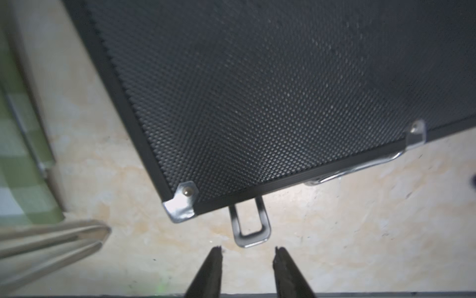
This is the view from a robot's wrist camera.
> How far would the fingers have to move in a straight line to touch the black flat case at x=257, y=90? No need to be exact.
8 centimeters
